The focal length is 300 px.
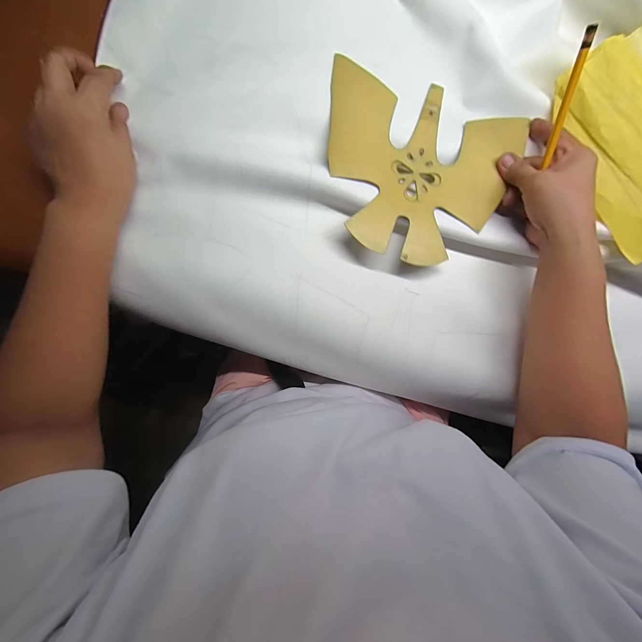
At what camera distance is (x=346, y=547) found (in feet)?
0.585

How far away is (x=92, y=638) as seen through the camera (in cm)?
12.5

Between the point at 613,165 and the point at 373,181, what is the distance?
0.824 ft

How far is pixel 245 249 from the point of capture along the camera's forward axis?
323mm

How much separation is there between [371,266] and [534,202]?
0.570ft

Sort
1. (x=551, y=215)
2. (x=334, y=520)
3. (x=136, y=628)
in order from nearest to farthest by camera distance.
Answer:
1. (x=136, y=628)
2. (x=334, y=520)
3. (x=551, y=215)

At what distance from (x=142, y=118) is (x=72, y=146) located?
3.50 inches

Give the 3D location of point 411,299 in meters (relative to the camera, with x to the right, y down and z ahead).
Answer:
(0.107, -0.025, 0.349)

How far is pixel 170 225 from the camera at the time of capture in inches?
12.12

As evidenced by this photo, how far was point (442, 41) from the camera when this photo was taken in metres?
0.334

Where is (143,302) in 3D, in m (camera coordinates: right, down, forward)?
(-0.195, -0.020, 0.325)

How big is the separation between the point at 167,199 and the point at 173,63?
0.458 feet

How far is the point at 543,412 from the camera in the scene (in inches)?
12.83

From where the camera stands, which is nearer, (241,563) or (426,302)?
(241,563)

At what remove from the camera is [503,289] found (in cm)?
35.9

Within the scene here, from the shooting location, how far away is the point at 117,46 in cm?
29.0

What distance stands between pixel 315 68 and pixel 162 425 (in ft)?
3.334

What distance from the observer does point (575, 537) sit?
0.661 ft

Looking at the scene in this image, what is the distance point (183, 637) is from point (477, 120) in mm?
483

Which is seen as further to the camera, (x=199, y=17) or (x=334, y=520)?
(x=199, y=17)

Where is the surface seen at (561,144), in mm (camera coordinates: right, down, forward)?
(247, -182, 304)

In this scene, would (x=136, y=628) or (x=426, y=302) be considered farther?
(x=426, y=302)

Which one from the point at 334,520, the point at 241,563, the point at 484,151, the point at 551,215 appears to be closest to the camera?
the point at 241,563
